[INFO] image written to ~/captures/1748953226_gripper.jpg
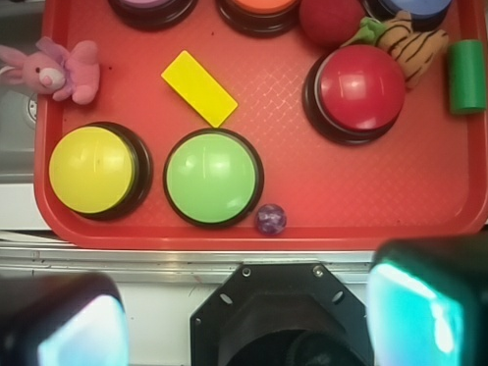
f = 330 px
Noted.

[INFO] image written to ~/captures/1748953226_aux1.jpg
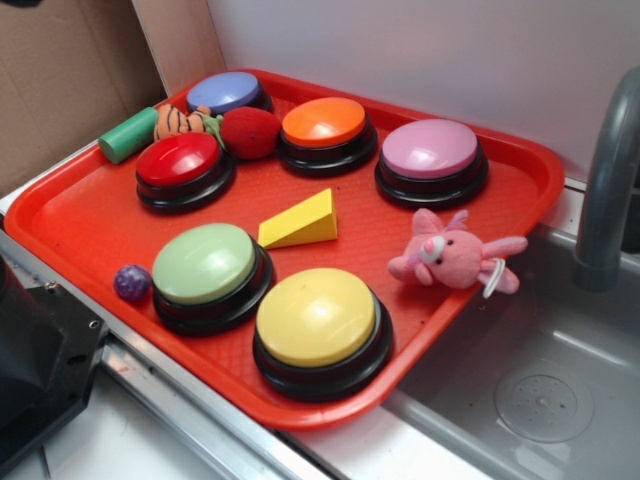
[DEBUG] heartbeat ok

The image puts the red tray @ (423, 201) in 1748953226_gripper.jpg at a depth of 29 cm.
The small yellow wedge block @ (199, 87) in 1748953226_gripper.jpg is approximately 3 cm in width.
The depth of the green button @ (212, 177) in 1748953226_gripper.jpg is 25 cm.
